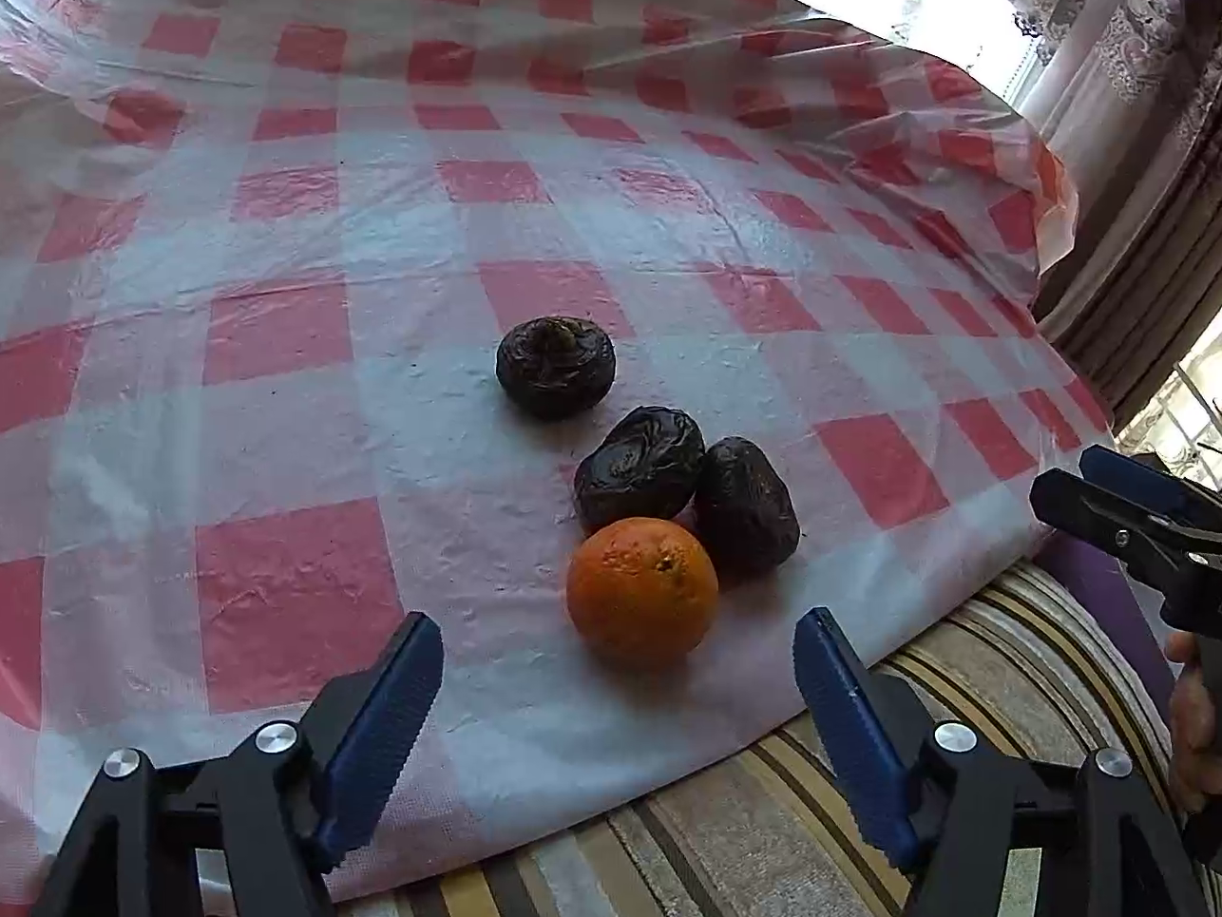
[request] Assuming grippers parked at each side edge of the image and the closer one picks things up, will the left gripper pick up the red-checked plastic cloth at x=216, y=207? Answer in JSON.
[reply] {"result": "yes"}
[request] If the image were rotated by four quarter turns, would the red-checked plastic cloth at x=216, y=207 sit on the right or left? Answer in JSON.
[reply] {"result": "left"}
